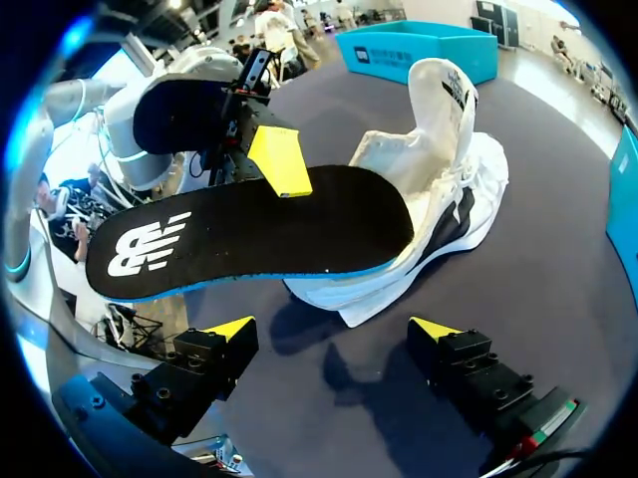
Q1. What's the camera's distance to pixel (x=260, y=145) (cm)? Number only.
A1. 9.6

Q2. Quick one: depth of pixel (x=397, y=94) (cm)? Number only.
A2. 35.7

Q3. Estimate the camera's range to pixel (x=348, y=378). [cm] Number only.
A3. 18.0

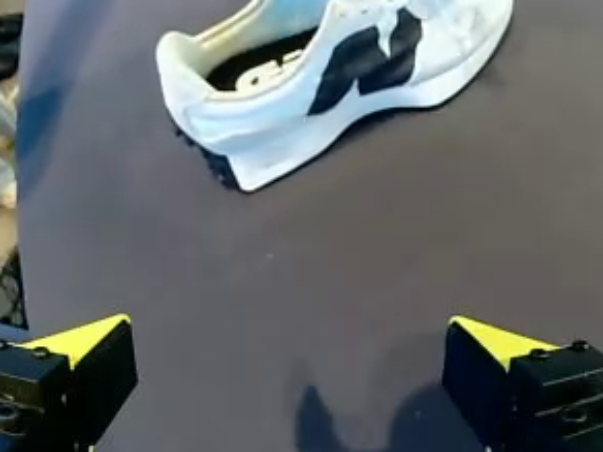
Q4. What's the camera's distance to pixel (x=131, y=27) (cm)? Number only.
A4. 44.1

Q5. Quick one: depth of pixel (x=457, y=232) (cm)? Number only.
A5. 27.5

Q6. Estimate the camera's range to pixel (x=273, y=240). [cm] Number only.
A6. 30.9

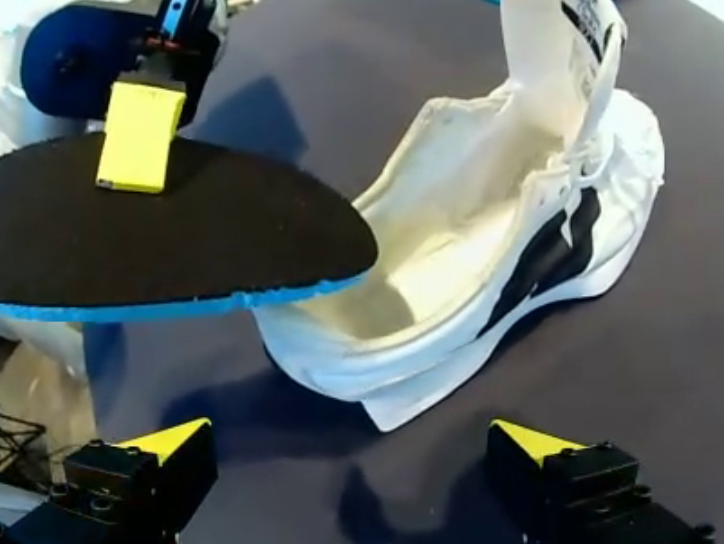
Q7. What's the camera's distance to pixel (x=542, y=262) (cm)? Number only.
A7. 16.0

Q8. Quick one: depth of pixel (x=325, y=526) (cm)? Number only.
A8. 19.0

Q9. Estimate the camera's range to pixel (x=304, y=266). [cm] Number only.
A9. 10.2

